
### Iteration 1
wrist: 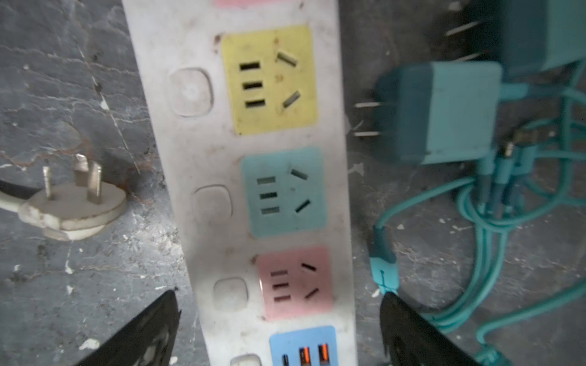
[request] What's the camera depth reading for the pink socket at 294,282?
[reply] Approx. 3.9 inches.

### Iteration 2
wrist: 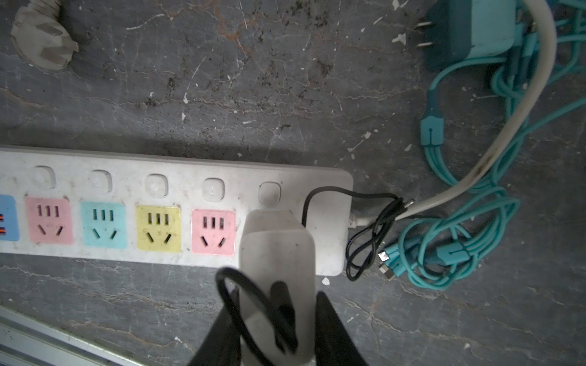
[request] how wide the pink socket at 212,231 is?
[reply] Approx. 1.3 inches.
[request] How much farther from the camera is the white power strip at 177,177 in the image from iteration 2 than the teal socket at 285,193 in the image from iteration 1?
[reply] 2.4 inches.
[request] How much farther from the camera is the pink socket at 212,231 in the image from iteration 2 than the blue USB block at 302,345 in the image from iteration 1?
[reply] 2.0 inches.
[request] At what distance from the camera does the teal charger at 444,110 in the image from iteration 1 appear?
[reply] Approx. 3.5 inches.
